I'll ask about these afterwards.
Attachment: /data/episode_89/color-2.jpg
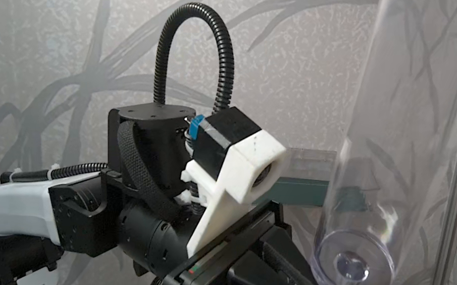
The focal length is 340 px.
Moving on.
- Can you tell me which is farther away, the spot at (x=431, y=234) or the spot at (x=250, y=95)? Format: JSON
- {"answer": "spot at (x=431, y=234)"}
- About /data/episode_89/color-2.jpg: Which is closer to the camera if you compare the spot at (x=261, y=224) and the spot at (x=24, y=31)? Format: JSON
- {"answer": "spot at (x=261, y=224)"}
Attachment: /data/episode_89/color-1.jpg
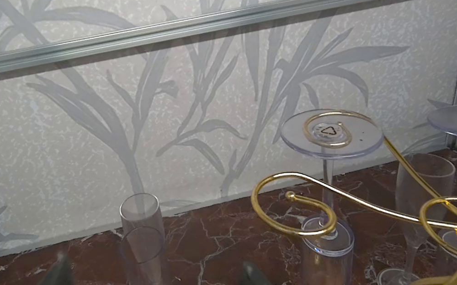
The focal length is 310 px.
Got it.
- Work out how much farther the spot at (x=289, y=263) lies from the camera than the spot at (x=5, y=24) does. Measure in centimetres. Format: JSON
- {"answer_cm": 14.7}
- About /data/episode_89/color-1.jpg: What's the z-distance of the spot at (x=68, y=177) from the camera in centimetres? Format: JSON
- {"answer_cm": 62.7}
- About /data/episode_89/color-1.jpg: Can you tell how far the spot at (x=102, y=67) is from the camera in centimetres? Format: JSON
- {"answer_cm": 56.3}
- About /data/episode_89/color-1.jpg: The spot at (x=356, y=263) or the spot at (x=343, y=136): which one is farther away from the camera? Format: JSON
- {"answer": "spot at (x=356, y=263)"}
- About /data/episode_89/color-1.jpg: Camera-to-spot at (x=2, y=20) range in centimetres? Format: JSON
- {"answer_cm": 45.9}
